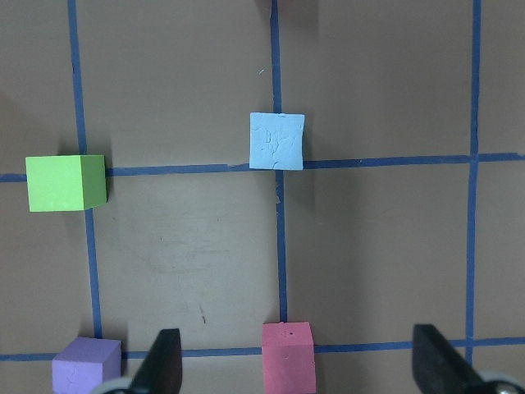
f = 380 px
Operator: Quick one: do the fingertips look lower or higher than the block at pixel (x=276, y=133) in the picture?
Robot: lower
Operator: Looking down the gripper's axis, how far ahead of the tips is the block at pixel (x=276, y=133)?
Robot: about 25.9 cm
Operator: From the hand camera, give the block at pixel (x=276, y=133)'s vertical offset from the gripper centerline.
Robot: 9.8 cm up
